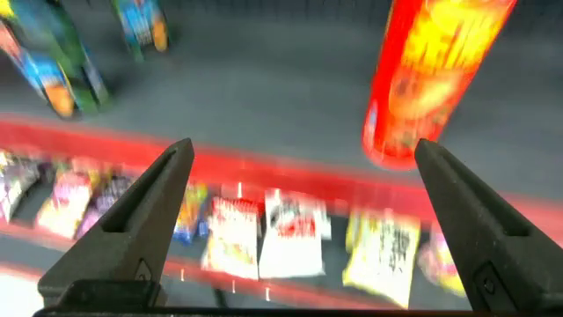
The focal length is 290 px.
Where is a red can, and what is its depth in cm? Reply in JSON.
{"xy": [442, 31], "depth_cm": 16.4}
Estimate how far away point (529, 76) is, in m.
0.367
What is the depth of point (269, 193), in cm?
28.6
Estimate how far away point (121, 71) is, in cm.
38.8
